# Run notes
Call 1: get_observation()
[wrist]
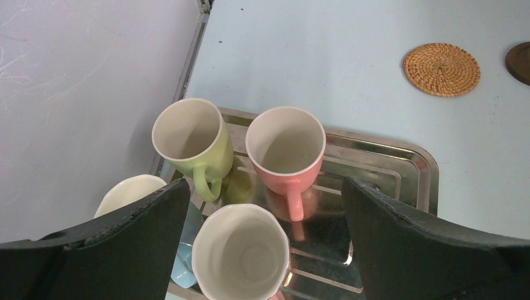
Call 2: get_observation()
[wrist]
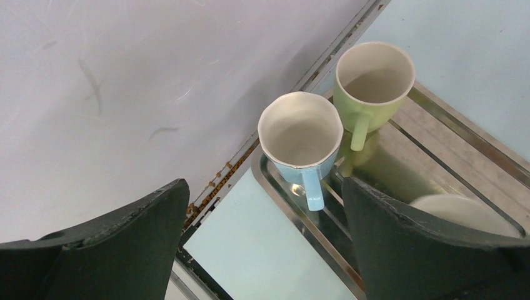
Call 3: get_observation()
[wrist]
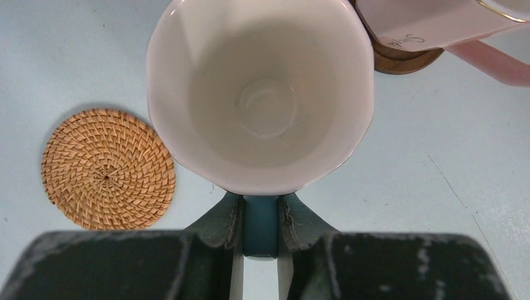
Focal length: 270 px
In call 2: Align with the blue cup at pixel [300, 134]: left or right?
right
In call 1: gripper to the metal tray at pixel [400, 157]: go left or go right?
right
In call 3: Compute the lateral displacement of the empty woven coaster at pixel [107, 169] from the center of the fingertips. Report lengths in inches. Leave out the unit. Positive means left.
+5.1
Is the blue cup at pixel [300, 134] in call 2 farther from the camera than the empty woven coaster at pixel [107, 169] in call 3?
Yes.
